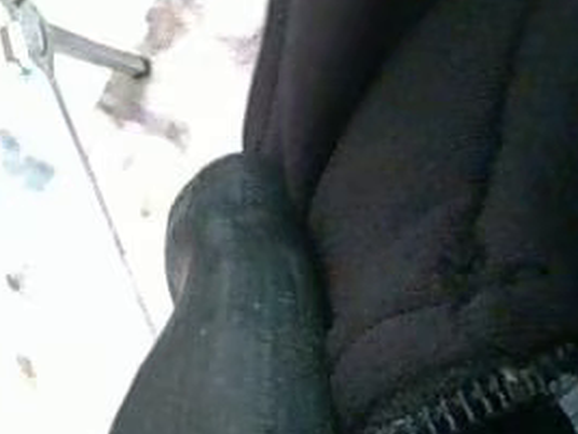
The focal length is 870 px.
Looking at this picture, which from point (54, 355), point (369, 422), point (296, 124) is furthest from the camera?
point (54, 355)

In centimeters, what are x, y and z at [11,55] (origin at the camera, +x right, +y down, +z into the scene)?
(-23.6, -13.7, 72.3)

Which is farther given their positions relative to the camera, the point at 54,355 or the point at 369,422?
the point at 54,355

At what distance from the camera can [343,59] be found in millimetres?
78

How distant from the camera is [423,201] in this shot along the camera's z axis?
69 mm

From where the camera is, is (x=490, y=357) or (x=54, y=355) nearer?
(x=490, y=357)

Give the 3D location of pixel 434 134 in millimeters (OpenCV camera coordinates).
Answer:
(12, -7, 71)

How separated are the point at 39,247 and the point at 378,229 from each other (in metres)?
0.922

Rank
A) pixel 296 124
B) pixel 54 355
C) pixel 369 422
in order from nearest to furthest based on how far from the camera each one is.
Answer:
pixel 369 422
pixel 296 124
pixel 54 355

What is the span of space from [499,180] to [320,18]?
0.075 ft

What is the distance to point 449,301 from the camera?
0.063 meters

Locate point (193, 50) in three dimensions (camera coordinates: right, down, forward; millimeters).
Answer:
(-118, -201, 1047)

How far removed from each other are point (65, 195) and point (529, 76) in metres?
0.952

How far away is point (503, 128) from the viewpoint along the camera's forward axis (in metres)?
0.069

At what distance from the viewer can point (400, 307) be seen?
2.52 inches

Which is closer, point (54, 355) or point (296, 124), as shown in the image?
point (296, 124)

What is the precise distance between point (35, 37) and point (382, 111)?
708 millimetres

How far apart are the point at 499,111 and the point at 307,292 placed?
0.021 m

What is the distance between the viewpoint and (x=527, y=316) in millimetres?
63

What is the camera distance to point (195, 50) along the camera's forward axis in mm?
1047

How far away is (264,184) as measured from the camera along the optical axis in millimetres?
82

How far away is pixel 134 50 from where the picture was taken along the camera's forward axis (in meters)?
1.068
